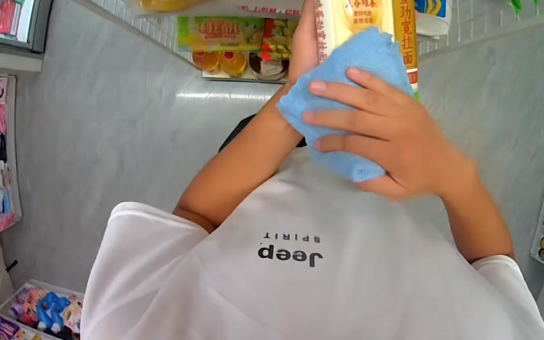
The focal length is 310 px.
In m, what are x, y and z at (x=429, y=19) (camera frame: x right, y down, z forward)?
(0.320, -0.314, 0.528)

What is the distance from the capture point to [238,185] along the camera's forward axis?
1.211 feet

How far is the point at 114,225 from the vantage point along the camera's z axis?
0.277m

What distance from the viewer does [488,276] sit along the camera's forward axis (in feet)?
0.966

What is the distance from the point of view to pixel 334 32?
256 millimetres

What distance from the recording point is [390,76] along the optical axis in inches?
10.61

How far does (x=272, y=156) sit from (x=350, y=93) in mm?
127

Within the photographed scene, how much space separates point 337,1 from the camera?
244 millimetres

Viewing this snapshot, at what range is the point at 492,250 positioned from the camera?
0.343m

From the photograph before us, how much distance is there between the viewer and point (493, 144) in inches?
59.05

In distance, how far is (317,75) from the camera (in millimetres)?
274

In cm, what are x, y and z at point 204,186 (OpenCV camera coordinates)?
(-8.5, 2.1, 38.5)

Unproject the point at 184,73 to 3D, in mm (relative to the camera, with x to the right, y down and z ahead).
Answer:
(-447, -482, 1465)

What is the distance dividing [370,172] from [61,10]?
6.287 feet

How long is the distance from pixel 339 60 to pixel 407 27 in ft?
0.332

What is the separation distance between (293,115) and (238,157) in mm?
94

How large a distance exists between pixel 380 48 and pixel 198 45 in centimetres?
81.4
